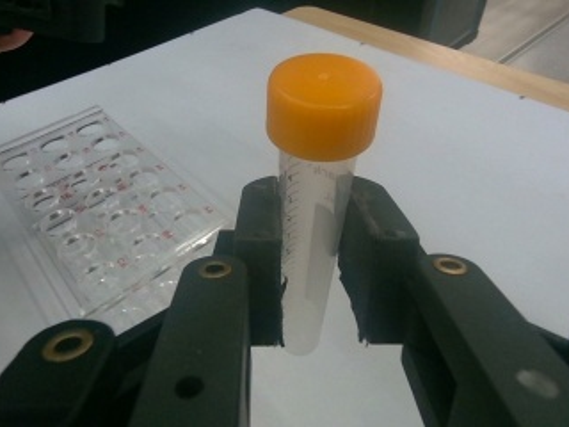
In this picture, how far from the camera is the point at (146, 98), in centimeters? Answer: 41.5 cm from the camera.
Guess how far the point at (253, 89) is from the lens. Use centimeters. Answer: That's 42.0 cm.
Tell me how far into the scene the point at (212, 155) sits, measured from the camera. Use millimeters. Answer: The point at (212, 155) sits about 343 mm away.
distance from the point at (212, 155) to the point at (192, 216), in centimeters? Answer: Somewhere around 15.9 cm.
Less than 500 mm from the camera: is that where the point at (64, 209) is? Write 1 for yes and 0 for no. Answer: 1
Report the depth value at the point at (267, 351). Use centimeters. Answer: 21.7 cm.
